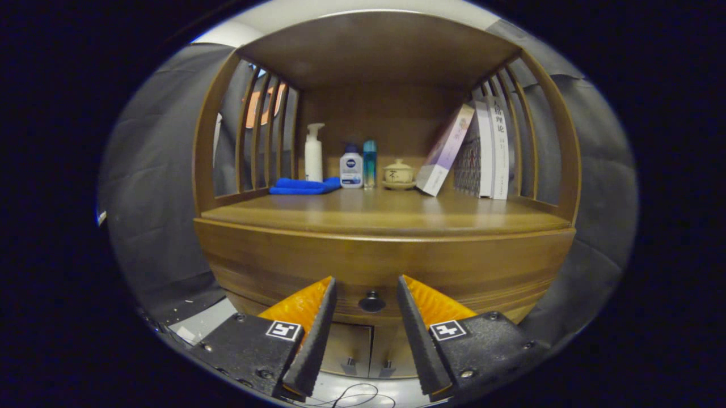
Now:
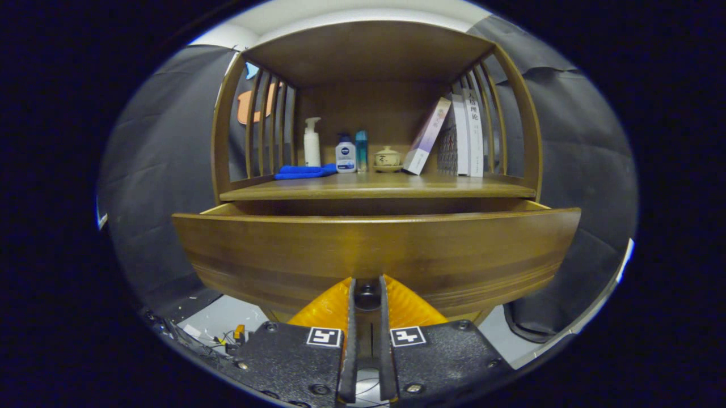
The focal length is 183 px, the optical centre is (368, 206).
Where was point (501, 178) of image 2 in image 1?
[529, 204]
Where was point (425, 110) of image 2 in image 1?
[444, 118]
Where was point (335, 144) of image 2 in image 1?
[340, 155]
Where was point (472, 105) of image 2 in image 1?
[497, 114]
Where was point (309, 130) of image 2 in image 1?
[312, 138]
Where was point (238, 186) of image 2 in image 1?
[223, 203]
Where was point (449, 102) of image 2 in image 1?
[472, 110]
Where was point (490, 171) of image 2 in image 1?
[516, 193]
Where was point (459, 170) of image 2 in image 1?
[481, 191]
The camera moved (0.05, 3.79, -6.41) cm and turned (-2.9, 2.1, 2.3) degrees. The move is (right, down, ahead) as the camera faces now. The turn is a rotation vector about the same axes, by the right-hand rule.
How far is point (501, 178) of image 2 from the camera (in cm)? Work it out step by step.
Match in image 1: (529, 204)
Lens distortion: too large to triangulate
Depth by eye ≈ 30.4 cm
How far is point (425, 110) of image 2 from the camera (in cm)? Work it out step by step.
Match in image 1: (444, 118)
Lens distortion: too large to triangulate
Depth by eye ≈ 48.9 cm
